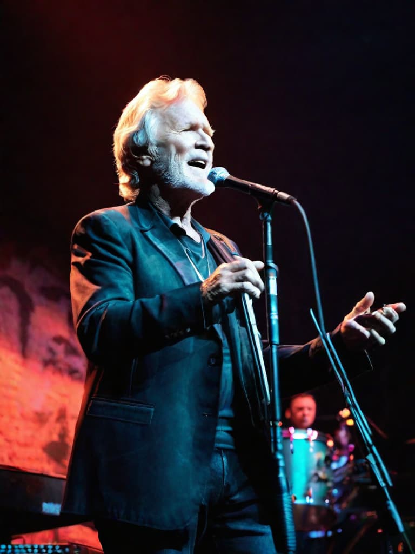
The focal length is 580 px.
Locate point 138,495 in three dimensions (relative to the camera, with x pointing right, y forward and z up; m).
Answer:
(-0.19, 1.59, -0.60)

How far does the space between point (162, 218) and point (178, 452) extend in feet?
2.89

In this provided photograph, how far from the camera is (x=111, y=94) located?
4.83m

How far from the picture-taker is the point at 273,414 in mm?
1616

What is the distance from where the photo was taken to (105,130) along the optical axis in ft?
16.4

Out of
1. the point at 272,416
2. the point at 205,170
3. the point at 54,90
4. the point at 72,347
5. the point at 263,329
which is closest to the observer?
the point at 272,416

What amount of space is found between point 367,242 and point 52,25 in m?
3.94

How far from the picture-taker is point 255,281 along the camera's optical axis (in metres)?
1.68

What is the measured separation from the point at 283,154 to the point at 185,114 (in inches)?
128

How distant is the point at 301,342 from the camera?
23.8 ft

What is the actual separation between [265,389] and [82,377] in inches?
163

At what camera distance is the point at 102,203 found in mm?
5402

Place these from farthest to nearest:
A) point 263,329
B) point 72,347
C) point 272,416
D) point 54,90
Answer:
1. point 263,329
2. point 72,347
3. point 54,90
4. point 272,416

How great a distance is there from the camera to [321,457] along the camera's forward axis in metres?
6.05

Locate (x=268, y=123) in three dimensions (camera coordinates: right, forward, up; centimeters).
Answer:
(54, 515, 135)

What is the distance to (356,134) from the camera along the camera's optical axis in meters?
5.26

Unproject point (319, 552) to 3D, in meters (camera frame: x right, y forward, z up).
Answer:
(1.10, 5.72, -2.70)

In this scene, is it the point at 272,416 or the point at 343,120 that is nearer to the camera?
the point at 272,416

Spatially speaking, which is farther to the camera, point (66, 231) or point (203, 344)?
point (66, 231)

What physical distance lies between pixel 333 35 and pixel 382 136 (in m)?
1.15

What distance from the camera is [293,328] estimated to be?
7254 millimetres

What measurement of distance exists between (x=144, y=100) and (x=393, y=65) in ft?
10.1

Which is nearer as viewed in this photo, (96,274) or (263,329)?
(96,274)
